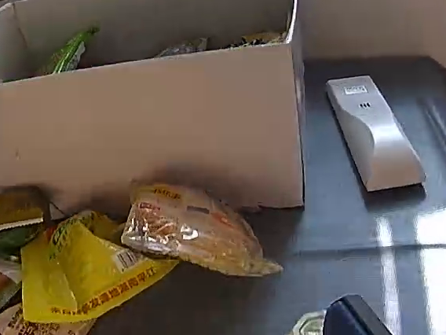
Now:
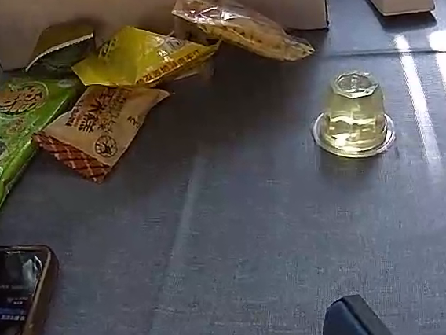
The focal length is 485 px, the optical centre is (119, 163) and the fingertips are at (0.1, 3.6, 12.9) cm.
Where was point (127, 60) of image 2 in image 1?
[75, 270]
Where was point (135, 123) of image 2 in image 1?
out of view
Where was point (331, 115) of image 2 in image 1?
out of view
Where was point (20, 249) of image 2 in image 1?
out of view
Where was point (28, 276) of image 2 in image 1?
out of view
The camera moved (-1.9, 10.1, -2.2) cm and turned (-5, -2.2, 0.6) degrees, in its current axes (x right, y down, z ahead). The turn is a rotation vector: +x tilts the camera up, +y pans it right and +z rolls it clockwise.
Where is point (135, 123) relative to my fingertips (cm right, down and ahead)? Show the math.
In image 1: out of view, so can't triangulate
Depth ~ 29.5 cm
Right of the camera = (x - centre x) * depth / focal length = (135 - 119) * 29.5 / 485 = 1.0 cm
Down from the camera = (y - centre y) * depth / focal length = (123 - 163) * 29.5 / 485 = -2.4 cm
From the fingertips = (right, down, depth) - fingertips = (1.0, -2.4, 29.5) - (0.1, 3.6, 12.9) = (0.9, -6.0, 16.6) cm
Is that point where the fingertips would close? no
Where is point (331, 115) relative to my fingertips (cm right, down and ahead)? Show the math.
In image 1: out of view, so can't triangulate
Depth ~ 23.8 cm
Right of the camera ~ 11.2 cm
Down from the camera ~ -2.5 cm
From the fingertips = (right, down, depth) - fingertips = (11.2, -2.5, 23.8) - (0.1, 3.6, 12.9) = (11.1, -6.1, 10.9) cm
Is that point where the fingertips would close? no
